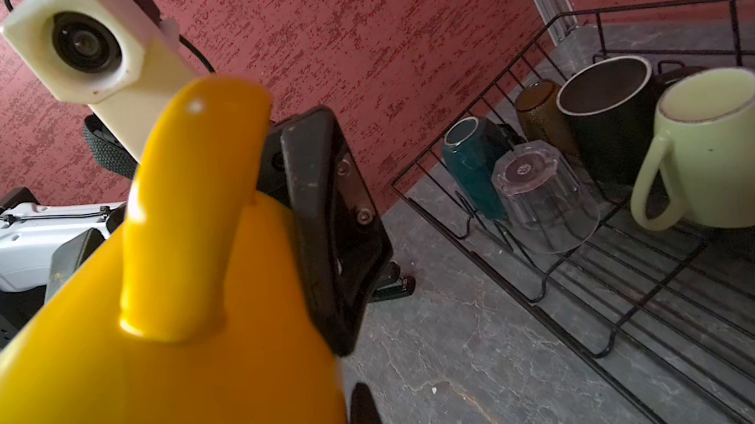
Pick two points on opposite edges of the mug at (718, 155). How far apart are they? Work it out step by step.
True size ≈ 12.2 cm
Endpoints: (716, 68), (721, 227)
Apparent size = √((721 − 716)² + (227 − 68)²) = 159 px
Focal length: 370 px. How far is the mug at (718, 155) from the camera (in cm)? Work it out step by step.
Depth = focal length × true size / apparent size = 370 × 12.2 / 159 = 28.4 cm
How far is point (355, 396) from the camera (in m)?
0.089
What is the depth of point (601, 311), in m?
0.364
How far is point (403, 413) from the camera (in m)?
0.438
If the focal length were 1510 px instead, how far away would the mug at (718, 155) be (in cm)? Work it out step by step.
Depth = focal length × true size / apparent size = 1510 × 12.2 / 159 = 115.9 cm
